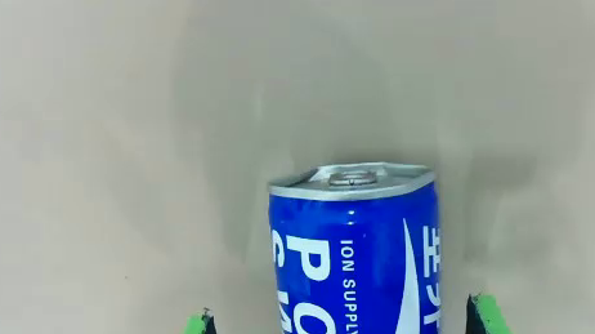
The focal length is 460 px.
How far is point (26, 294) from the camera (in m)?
0.183
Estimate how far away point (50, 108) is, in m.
0.170
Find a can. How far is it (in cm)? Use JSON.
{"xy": [356, 235], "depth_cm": 11.6}
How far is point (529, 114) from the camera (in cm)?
16.5
